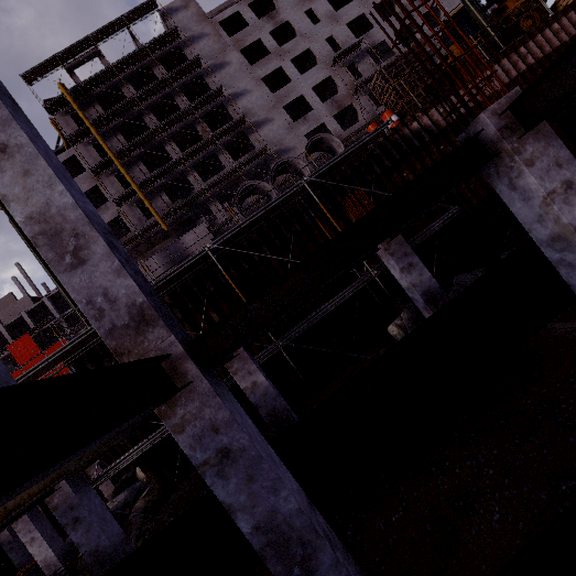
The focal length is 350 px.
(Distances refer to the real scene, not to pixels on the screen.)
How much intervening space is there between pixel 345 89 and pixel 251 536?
45070mm

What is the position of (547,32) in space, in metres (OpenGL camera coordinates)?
(11.23, 10.98, -15.18)

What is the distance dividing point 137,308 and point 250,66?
44.3 metres

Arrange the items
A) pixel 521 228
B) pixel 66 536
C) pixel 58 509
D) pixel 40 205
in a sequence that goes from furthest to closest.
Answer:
pixel 66 536
pixel 521 228
pixel 58 509
pixel 40 205

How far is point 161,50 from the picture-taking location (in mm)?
40002

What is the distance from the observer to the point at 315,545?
3529mm

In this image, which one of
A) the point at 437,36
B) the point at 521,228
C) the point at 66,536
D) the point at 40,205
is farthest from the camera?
the point at 66,536

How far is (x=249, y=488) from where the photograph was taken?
11.7 feet

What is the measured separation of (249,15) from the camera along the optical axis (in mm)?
41190

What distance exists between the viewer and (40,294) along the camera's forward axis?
223ft

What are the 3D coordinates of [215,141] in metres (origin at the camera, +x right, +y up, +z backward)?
(-7.70, 15.51, -38.62)

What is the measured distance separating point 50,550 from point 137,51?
141 ft

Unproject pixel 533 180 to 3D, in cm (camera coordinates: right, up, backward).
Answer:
(293, 128, -413)

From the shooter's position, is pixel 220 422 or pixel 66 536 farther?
pixel 66 536

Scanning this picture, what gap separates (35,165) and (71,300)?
11426 mm

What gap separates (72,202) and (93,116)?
1701 inches

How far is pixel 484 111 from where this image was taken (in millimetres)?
4210

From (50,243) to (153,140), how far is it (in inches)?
1576

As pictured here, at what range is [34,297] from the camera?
6627cm

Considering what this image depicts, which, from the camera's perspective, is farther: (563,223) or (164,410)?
(563,223)

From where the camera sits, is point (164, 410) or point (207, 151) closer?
point (164, 410)

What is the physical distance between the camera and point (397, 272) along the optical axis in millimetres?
9327

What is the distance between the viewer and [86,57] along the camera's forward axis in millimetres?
39861
